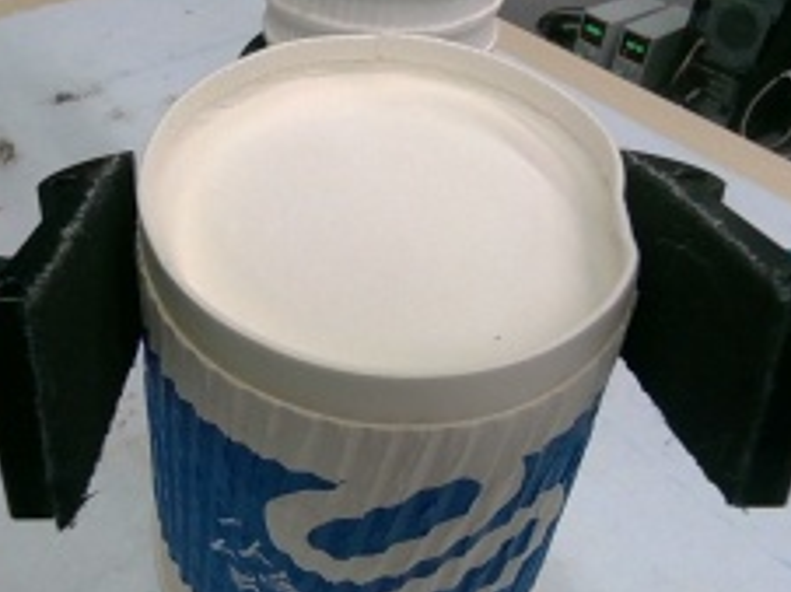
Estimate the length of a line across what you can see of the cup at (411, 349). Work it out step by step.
Physical size ≈ 5.3 cm
Endpoints: (150, 358), (619, 343)
Apparent size = sqrt((619 - 150)^2 + (358 - 343)^2) = 469 px
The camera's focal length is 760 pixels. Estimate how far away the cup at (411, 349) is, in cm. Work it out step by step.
Distance = focal length * physical size / apparent size = 760 * 5.3 / 469 = 8.6 cm
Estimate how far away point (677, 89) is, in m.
1.637
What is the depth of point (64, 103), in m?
0.484
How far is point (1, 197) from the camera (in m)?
0.411
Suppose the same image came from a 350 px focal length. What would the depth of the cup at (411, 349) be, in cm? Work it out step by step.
Distance = focal length * physical size / apparent size = 350 * 5.3 / 469 = 4.0 cm
